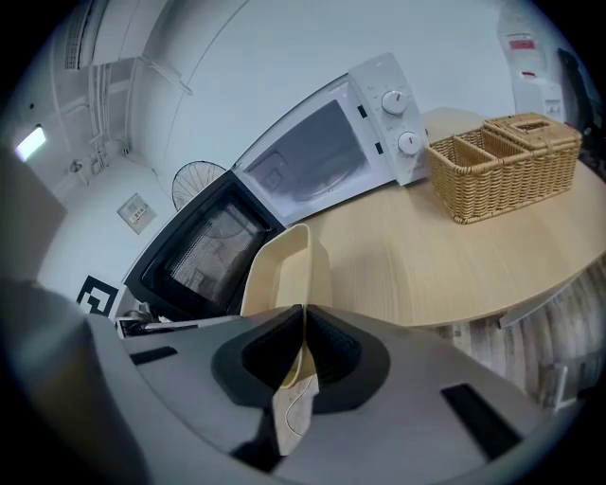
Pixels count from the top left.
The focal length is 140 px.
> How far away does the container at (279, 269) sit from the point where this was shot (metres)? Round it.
Around 0.22 m.
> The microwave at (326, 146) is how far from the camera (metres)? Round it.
Around 0.27 m.
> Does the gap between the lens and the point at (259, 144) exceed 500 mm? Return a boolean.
False
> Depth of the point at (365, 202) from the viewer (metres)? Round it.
Around 0.32 m.
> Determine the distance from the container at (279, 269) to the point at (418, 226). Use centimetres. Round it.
Around 24 cm.
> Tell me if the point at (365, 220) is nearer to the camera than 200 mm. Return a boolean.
False
